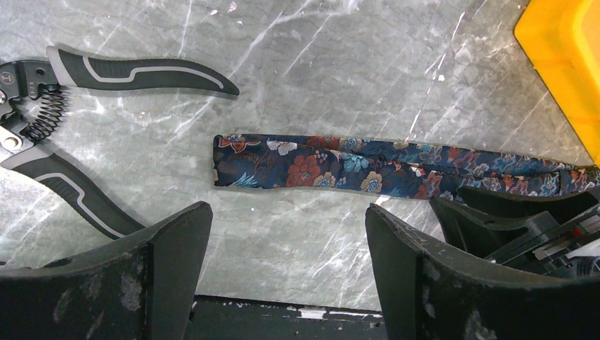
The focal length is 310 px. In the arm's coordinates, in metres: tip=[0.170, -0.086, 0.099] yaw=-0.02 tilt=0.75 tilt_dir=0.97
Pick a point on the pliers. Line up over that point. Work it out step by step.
Pliers: at (32, 78)
Spot straight below the gripper: (240, 168)
Error right in the picture ≈ -0.108 m
Error up in the picture ≈ 0.061 m
Picture right, in the arm's axes = (cos(yaw), sin(yaw)) = (cos(-0.02), sin(-0.02)) = (1.000, -0.020)
Picture up, in the arm's axes = (-sin(yaw), cos(yaw)) = (0.020, 1.000)
Move = error right * picture right + error up * picture up = -0.108 * (1.000, -0.020) + 0.061 * (0.020, 1.000) = (-0.107, 0.063) m
Goal = tip + move = (0.170, -0.086) + (-0.107, 0.063) = (0.063, -0.023) m
Distance to move = sqrt((-0.107)^2 + 0.063^2) = 0.124 m
Lined up before moving (within 0.02 m)? 0.124 >= 0.02, so no
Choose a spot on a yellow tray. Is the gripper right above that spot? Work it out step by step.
Yellow tray: at (557, 30)
Spot straight below the gripper: (240, 168)
Error right in the picture ≈ 0.283 m
Error up in the picture ≈ 0.107 m
Picture right, in the arm's axes = (cos(yaw), sin(yaw)) = (cos(-0.02), sin(-0.02)) = (1.000, -0.020)
Picture up, in the arm's axes = (-sin(yaw), cos(yaw)) = (0.020, 1.000)
Move = error right * picture right + error up * picture up = 0.283 * (1.000, -0.020) + 0.107 * (0.020, 1.000) = (0.285, 0.101) m
Goal = tip + move = (0.170, -0.086) + (0.285, 0.101) = (0.455, 0.015) m
Distance to move = sqrt(0.285^2 + 0.101^2) = 0.302 m
Lined up (within 0.02 m)? 0.302 >= 0.02, so no
